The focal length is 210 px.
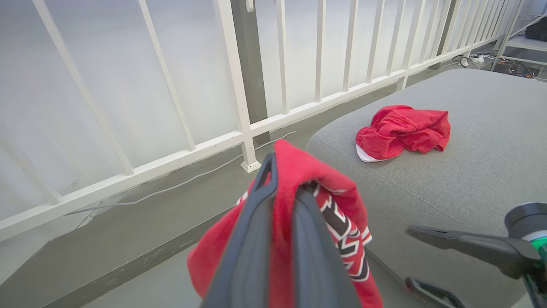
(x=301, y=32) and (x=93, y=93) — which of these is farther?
(x=301, y=32)

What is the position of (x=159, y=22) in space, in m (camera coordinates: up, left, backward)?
(0.432, 0.395, -0.709)

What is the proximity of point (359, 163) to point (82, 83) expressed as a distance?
27.12 inches

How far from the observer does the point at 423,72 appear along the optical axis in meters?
1.670

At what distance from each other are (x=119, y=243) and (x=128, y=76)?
22.39 inches

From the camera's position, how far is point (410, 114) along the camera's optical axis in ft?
1.601

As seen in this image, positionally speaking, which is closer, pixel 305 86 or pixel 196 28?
pixel 196 28

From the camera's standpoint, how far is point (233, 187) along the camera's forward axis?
0.818 meters

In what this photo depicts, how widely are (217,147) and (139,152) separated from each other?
14.59 inches

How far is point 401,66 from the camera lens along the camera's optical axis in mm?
1356

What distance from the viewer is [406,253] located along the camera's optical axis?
0.436 m

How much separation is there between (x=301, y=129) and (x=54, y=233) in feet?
3.650

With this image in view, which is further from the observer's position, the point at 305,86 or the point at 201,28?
the point at 305,86

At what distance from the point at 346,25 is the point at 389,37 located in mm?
319

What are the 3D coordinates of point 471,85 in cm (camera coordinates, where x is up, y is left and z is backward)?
(22.4, -73.0, -73.4)

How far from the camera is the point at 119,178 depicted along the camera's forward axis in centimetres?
62.0

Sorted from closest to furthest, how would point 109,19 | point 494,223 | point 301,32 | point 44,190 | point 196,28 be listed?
1. point 494,223
2. point 44,190
3. point 109,19
4. point 196,28
5. point 301,32

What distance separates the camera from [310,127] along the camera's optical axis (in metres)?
1.168

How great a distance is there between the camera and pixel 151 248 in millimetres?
625

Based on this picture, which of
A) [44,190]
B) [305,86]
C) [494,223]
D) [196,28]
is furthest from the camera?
[305,86]

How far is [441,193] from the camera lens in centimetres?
39.7

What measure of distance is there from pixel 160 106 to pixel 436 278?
988mm

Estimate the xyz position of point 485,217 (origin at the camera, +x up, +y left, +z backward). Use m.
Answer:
(-0.125, -0.374, -0.346)
